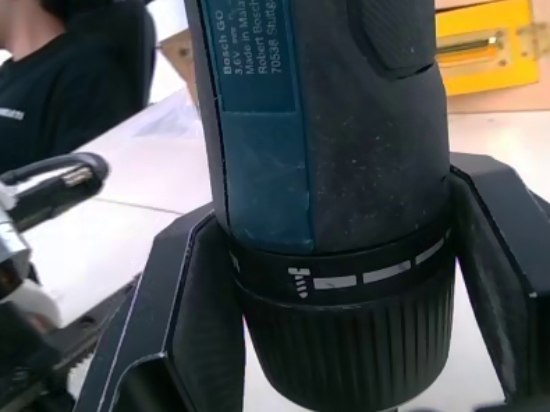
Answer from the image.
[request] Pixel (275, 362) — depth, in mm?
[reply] Approximately 89mm
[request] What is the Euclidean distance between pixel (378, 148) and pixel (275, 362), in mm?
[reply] Approximately 40mm
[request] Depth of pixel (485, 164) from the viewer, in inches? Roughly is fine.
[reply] Approximately 3in
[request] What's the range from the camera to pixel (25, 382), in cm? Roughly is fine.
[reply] Approximately 16cm
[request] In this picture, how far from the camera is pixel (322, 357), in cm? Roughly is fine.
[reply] Approximately 8cm
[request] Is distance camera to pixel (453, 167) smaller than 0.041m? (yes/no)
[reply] No
